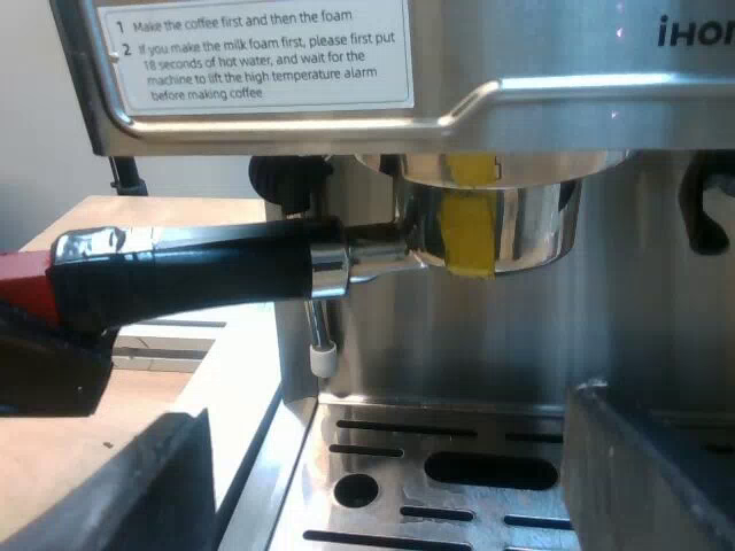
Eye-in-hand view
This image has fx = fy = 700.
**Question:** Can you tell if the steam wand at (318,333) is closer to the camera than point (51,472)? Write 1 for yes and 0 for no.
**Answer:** 1

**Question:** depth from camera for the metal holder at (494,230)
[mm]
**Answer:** 209 millimetres

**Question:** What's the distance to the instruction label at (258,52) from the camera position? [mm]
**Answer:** 156 millimetres

